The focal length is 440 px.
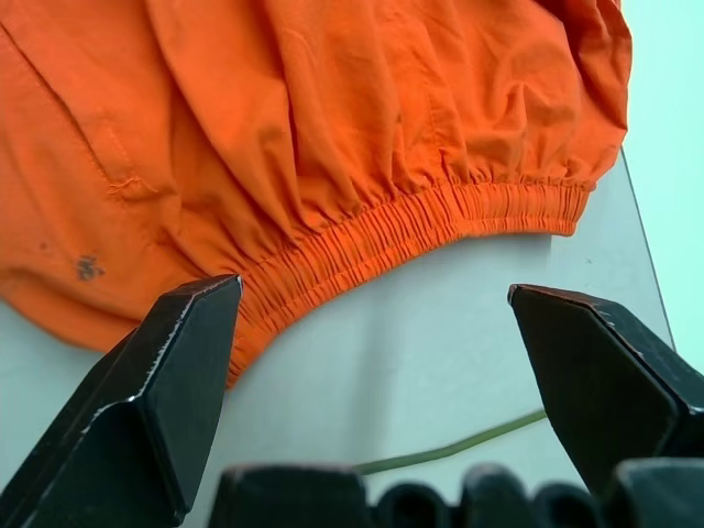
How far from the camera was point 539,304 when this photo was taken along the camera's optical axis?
89 millimetres

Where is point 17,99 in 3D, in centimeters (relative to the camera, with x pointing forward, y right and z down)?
(12.2, -9.4, -4.7)

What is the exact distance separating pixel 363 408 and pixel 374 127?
111 mm

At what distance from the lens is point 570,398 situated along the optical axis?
0.077 meters

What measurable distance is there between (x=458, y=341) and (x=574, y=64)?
0.172 meters

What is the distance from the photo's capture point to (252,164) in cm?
13.9

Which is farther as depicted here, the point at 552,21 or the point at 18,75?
the point at 552,21

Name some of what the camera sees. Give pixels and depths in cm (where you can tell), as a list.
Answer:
- pale table (440,330): 20.2 cm
- thin olive wire (462,449)
- shorts (308,132): 14.9 cm

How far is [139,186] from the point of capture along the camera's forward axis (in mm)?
130

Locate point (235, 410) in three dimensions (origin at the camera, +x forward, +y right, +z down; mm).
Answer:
(150, -39, 51)

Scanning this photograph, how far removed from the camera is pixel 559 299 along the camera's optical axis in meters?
0.082

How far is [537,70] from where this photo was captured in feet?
0.699

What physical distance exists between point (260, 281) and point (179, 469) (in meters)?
0.089

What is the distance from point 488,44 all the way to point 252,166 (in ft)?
0.461

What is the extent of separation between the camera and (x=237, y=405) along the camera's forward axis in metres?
0.150

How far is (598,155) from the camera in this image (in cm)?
23.5

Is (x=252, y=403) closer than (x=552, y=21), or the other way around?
(x=252, y=403)
